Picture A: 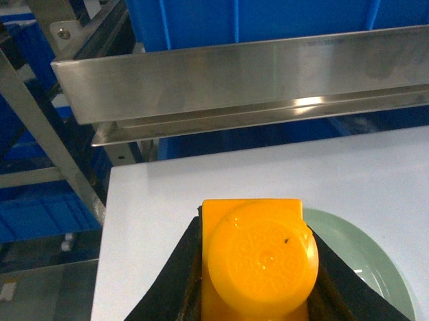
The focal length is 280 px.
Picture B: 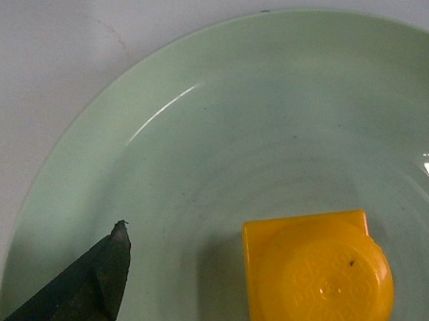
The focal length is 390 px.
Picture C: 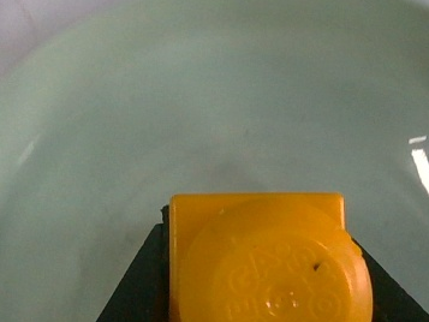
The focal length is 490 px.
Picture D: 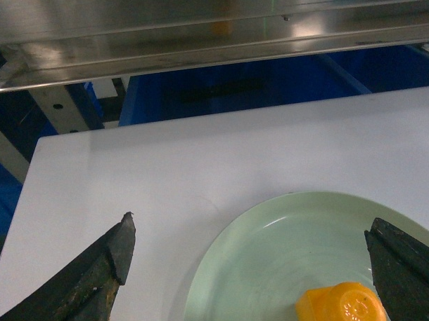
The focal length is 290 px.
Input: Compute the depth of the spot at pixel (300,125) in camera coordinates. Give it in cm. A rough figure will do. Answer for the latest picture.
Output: around 28 centimetres
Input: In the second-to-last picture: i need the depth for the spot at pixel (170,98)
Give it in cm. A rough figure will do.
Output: around 13 centimetres
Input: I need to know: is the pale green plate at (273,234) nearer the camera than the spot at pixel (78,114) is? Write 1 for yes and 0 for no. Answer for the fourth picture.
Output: 1
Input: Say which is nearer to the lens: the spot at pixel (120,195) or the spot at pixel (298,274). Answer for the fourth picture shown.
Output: the spot at pixel (298,274)
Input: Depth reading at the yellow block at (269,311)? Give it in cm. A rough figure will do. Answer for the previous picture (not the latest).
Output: around 7 centimetres
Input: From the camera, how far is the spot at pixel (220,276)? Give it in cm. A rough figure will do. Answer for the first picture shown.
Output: around 7 centimetres
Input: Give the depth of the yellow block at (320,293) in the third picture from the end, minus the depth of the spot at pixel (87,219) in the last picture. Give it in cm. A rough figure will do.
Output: -15 centimetres
